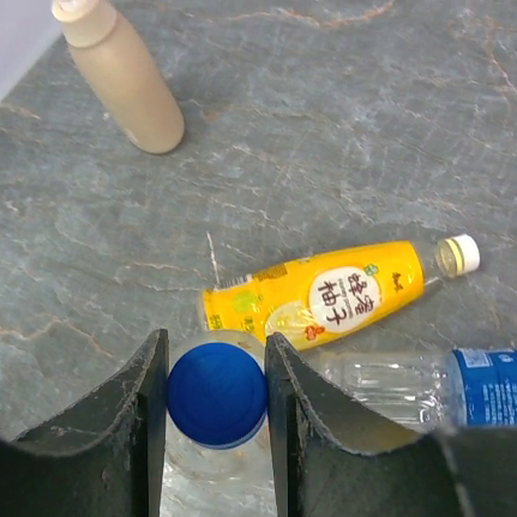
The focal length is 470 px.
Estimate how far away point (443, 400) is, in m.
0.312
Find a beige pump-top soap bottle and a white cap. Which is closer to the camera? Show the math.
Beige pump-top soap bottle: at (125, 82), depth ~ 40.2 cm
White cap: at (461, 252), depth ~ 35.8 cm
Compare the depths: 35.8 < 40.2
Closer to the camera: white cap
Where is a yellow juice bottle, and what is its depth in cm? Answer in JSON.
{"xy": [335, 292], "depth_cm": 35.1}
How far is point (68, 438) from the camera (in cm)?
7.1
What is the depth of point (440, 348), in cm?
37.3
